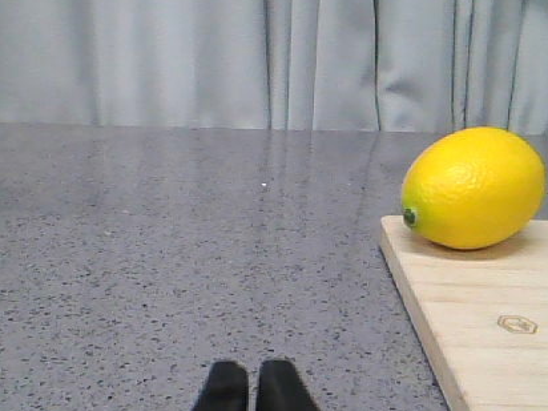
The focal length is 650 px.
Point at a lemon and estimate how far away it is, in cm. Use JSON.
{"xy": [472, 188], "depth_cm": 34.7}
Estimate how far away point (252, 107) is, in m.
0.729
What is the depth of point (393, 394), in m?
0.280
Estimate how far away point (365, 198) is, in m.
0.521
